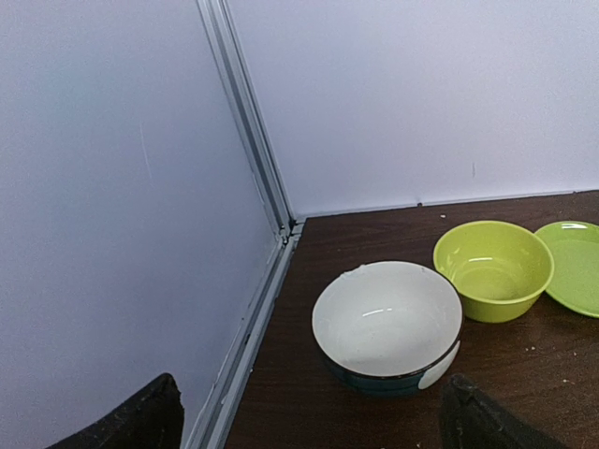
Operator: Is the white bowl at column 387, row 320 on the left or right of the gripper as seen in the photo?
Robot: My answer: right.
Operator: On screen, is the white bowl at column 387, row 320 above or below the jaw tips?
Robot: The white bowl at column 387, row 320 appears above the jaw tips in the image.
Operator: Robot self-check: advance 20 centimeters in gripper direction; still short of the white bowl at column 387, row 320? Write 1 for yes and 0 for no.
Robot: 0
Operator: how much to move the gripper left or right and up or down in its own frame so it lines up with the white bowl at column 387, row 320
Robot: Move 6.8 centimeters to the right and 8.9 centimeters down.
